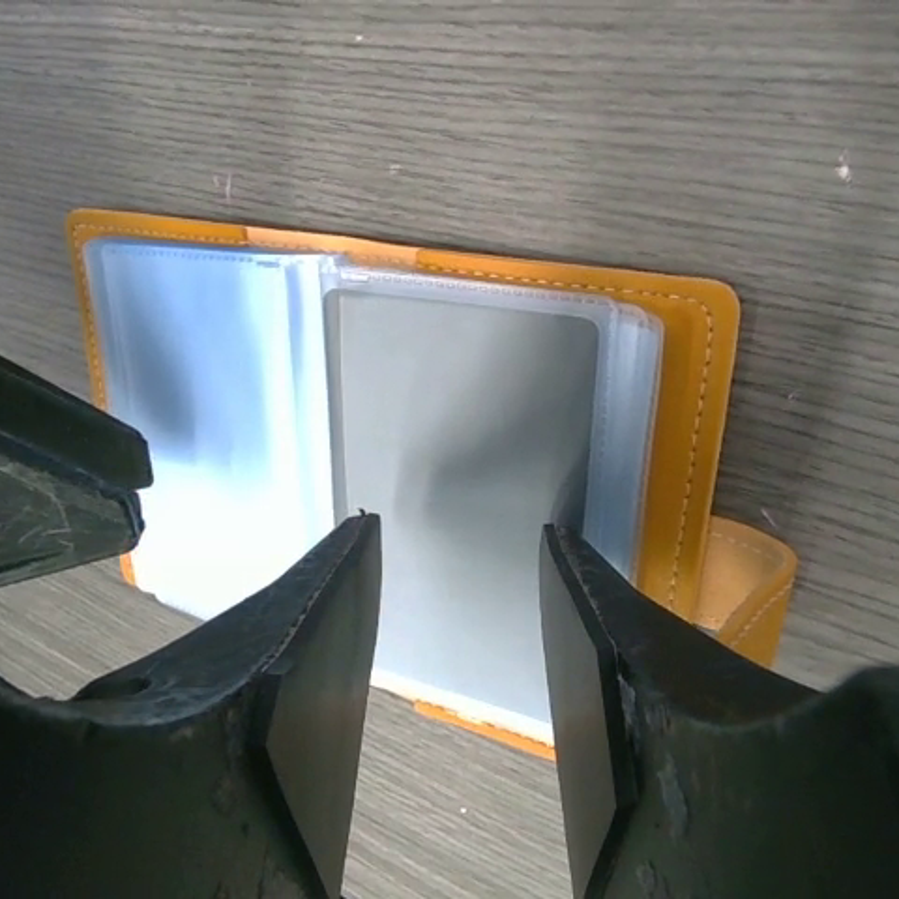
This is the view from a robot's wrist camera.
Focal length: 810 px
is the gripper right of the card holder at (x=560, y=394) no
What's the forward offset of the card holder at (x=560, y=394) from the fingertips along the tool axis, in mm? About 15 mm.
